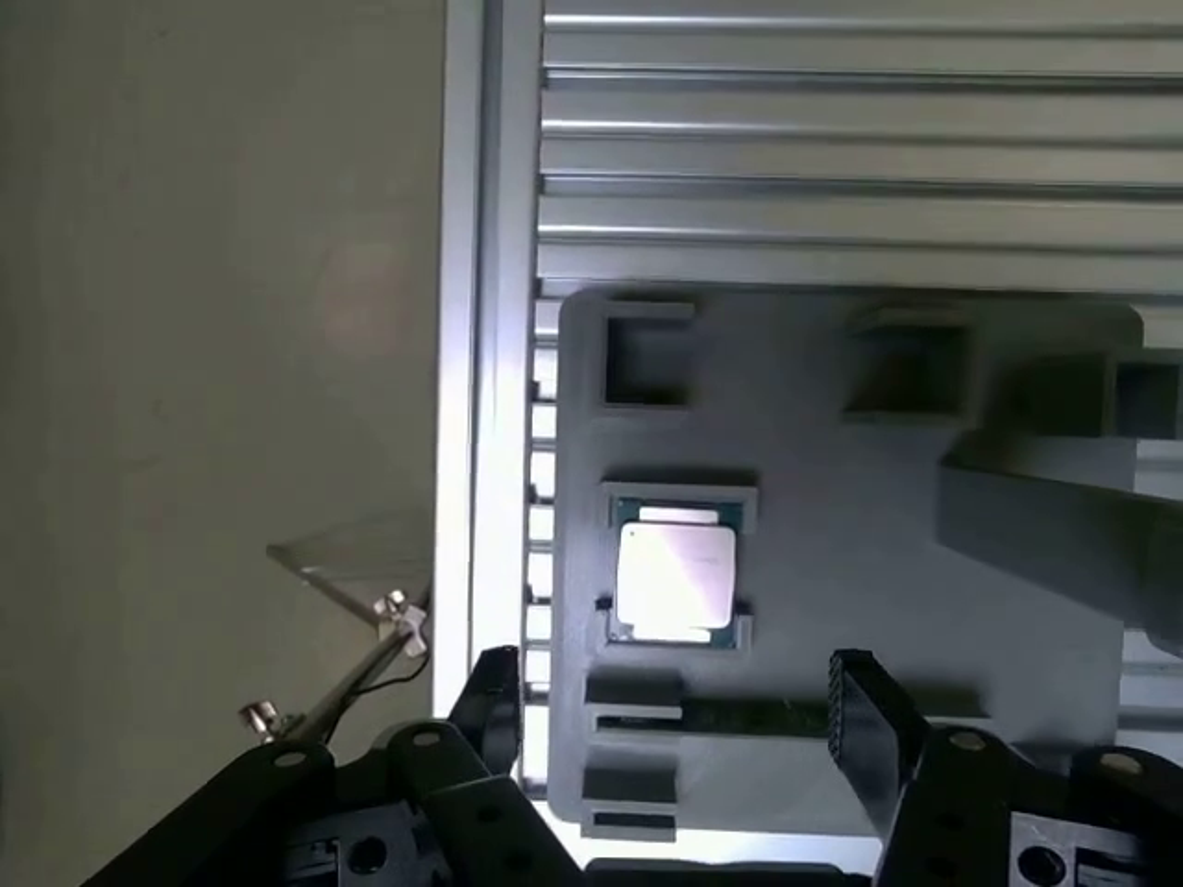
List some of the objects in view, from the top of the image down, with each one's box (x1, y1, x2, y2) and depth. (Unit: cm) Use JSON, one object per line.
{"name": "gray plastic tray", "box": [547, 292, 1142, 839], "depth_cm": 27.0}
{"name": "metal clamp stand", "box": [238, 589, 429, 745], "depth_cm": 76.9}

